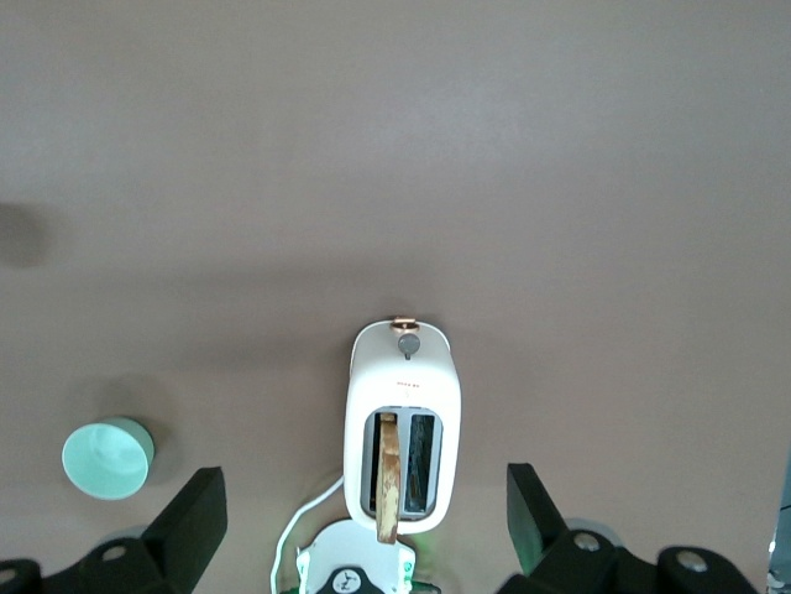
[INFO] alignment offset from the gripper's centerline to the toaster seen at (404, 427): right 21 millimetres, down 127 millimetres
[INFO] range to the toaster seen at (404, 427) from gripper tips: 384 millimetres
